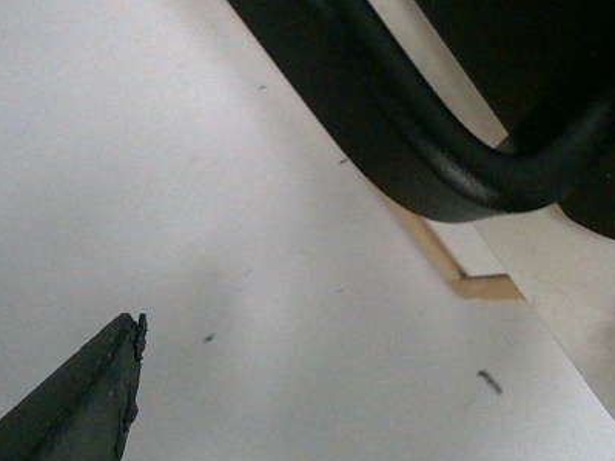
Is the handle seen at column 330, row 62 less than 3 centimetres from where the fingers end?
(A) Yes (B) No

B

